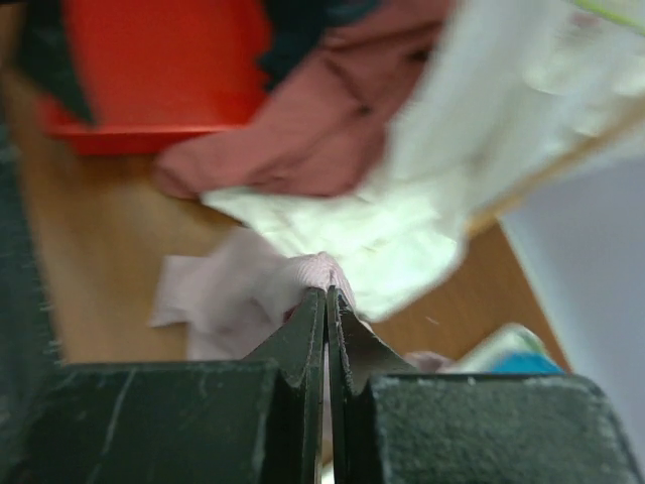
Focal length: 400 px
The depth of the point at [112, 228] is 0.505 m.
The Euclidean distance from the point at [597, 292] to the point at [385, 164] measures 0.435 m.
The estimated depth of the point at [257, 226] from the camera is 0.544 m.
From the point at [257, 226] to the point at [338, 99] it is 0.197 m.
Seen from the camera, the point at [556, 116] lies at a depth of 0.382 m.
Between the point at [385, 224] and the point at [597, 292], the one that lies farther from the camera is the point at [597, 292].
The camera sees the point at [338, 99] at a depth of 0.499 m.
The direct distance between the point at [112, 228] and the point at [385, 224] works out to 0.361 m.
